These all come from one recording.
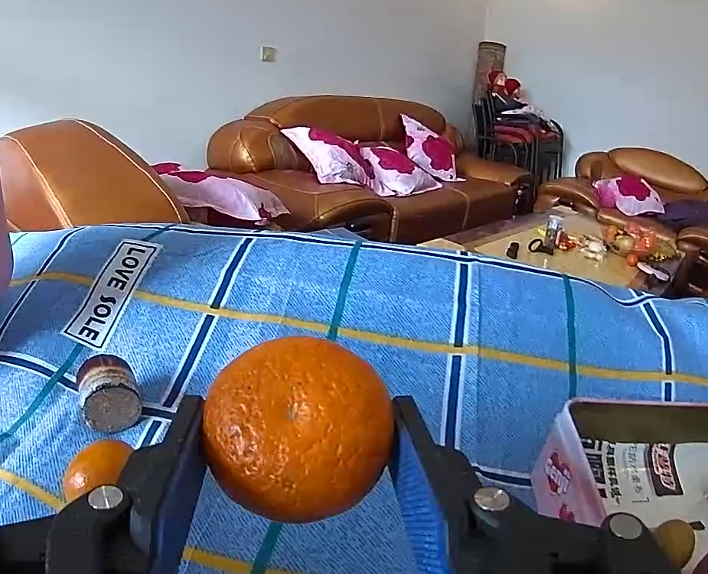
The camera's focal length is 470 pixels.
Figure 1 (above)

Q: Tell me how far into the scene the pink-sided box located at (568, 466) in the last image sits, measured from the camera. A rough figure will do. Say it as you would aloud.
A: eighteen centimetres
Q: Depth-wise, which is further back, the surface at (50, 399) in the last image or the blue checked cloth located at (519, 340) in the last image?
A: the blue checked cloth located at (519, 340) in the last image
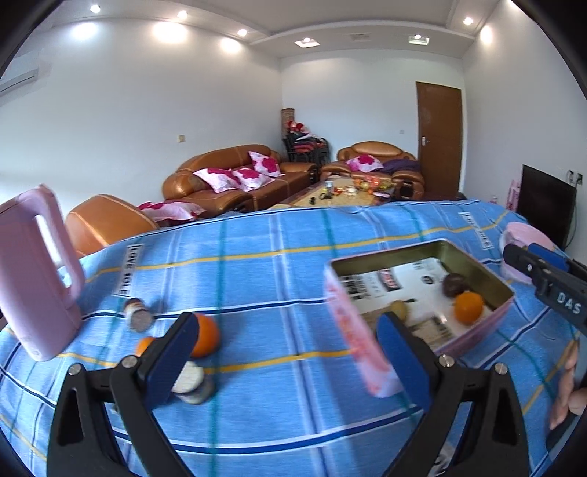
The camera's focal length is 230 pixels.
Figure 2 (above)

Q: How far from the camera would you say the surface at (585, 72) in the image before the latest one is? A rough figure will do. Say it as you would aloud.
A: three hundred forty-six centimetres
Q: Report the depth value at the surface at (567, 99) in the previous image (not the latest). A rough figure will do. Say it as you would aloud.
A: three hundred sixty-four centimetres
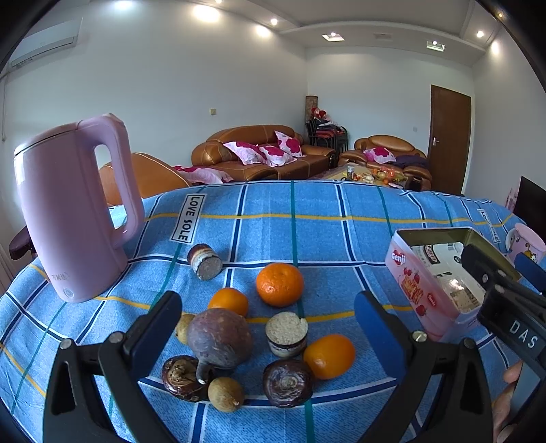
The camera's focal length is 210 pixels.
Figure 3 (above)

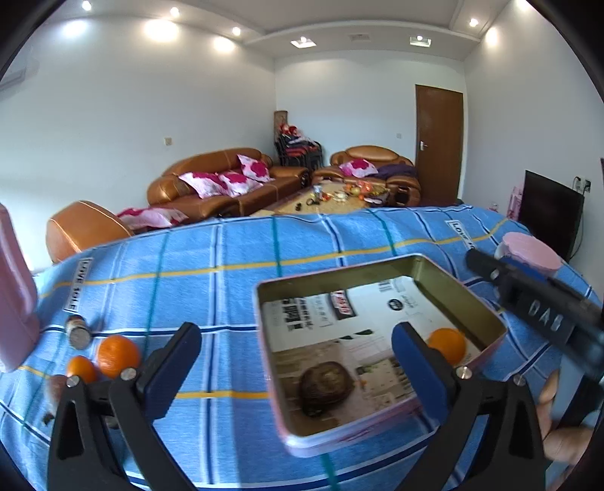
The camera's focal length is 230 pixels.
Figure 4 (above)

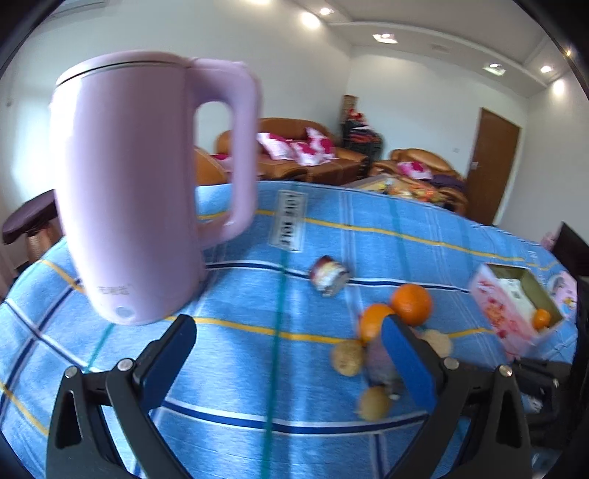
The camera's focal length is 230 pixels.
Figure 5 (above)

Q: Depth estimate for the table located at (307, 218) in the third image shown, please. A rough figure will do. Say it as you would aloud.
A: thirty centimetres
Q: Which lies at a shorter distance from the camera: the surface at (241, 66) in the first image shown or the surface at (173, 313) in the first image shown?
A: the surface at (173, 313) in the first image shown
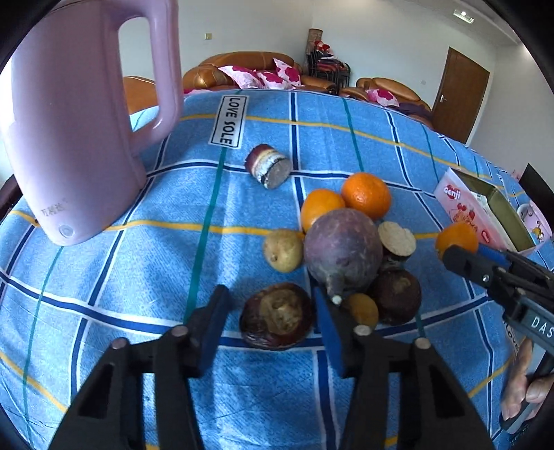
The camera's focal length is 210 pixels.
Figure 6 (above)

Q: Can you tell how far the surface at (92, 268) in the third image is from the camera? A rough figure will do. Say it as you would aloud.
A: nineteen centimetres
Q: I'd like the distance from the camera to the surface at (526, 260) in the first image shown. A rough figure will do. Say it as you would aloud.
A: one hundred forty-nine centimetres
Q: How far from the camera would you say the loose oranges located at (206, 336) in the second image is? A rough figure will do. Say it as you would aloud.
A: nineteen centimetres
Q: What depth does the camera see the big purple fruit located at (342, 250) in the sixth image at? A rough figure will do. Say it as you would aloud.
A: ten centimetres
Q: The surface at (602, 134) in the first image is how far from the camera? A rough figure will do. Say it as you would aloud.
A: three hundred fifty-two centimetres
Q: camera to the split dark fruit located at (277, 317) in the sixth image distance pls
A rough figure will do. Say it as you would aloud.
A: ten centimetres
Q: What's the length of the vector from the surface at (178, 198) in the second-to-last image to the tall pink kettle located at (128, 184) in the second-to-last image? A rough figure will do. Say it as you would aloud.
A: five centimetres
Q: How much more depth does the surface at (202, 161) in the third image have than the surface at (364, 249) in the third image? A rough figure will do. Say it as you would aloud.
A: one hundred eighty-nine centimetres
